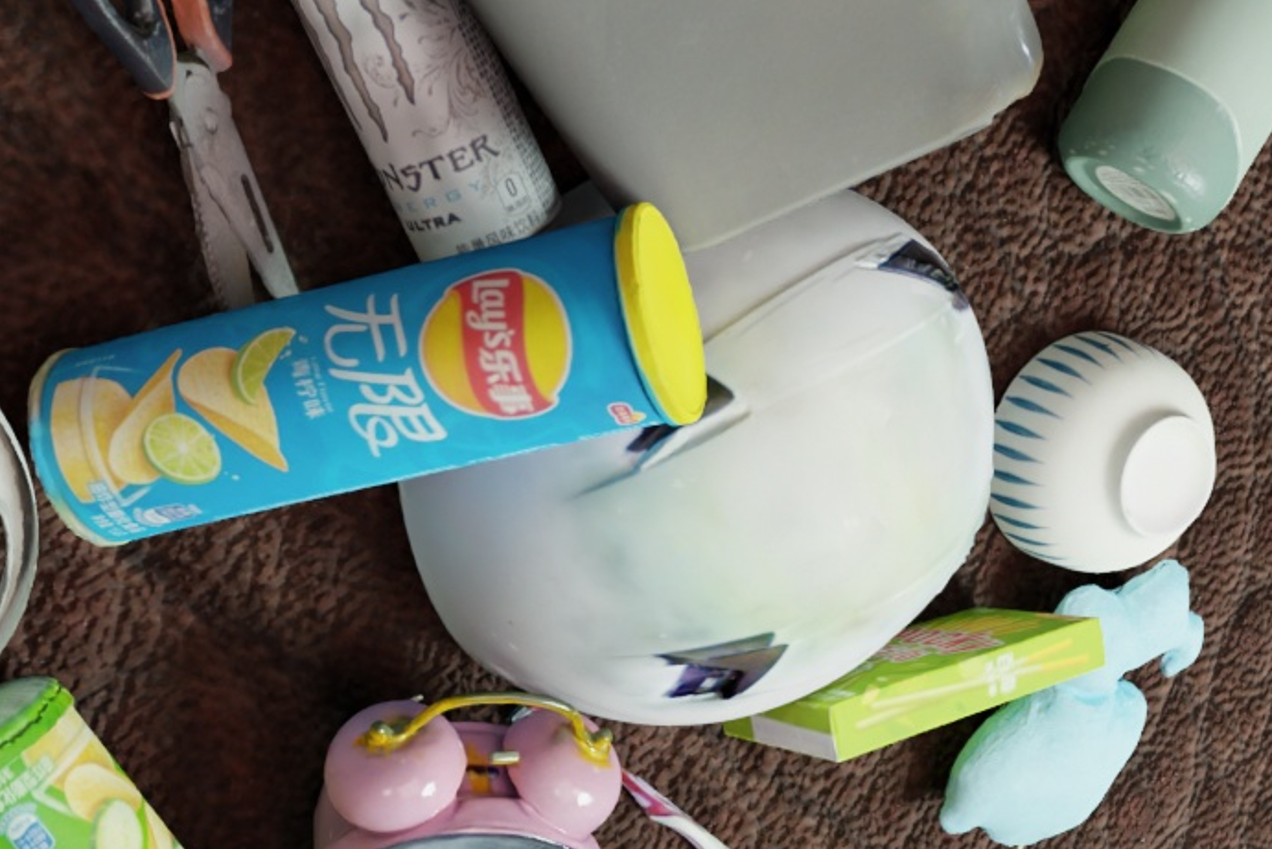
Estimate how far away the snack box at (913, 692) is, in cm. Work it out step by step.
Edges: (747, 741), (1094, 618)
Actual span across the line of sight ≈ 16.3 cm
Span in the image = √((1094 - 747)² + (741 - 618)²) = 368 px
Focal length ≈ 1690 px
Depth = focal length × actual span / span in the image = 1690 × 16.3 / 368 = 74.9 cm
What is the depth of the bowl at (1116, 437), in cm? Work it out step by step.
Edges: (1098, 330), (1098, 573)
Actual span across the line of sight ≈ 11.5 cm
Span in the image = 573 - 330 = 243 px
Depth = focal length × actual span / span in the image = 1690 × 11.5 / 243 = 80.0 cm
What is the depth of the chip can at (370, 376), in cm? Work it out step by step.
Edges: (29, 448), (695, 307)
Actual span across the line of sight ≈ 22.3 cm
Span in the image = √((695 - 29)² + (448 - 307)²) = 681 px
Depth = focal length × actual span / span in the image = 1690 × 22.3 / 681 = 55.3 cm
